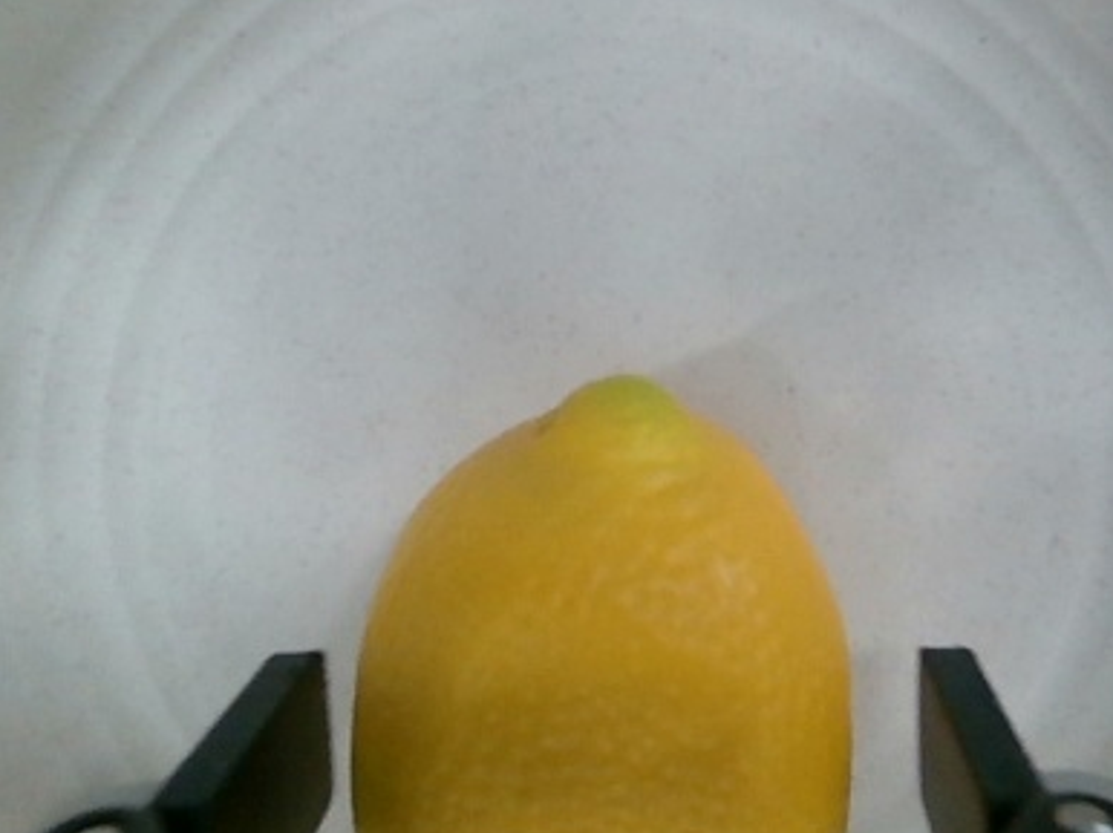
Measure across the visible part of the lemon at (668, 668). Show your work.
True size ≈ 6.1 cm
Edge pixels: (358, 668), (849, 668)
Size in pixels = 849 - 358 = 491 px
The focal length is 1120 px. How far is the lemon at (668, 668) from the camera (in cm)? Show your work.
Distance from the camera = focal length · true size / size in pixels = 1120 · 6.1 / 491 = 13.9 cm
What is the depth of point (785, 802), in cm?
13.1
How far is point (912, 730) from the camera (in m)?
0.18
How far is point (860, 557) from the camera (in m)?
0.17
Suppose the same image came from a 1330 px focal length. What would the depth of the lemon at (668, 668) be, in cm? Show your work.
Distance from the camera = focal length · true size / size in pixels = 1330 · 6.1 / 491 = 16.5 cm
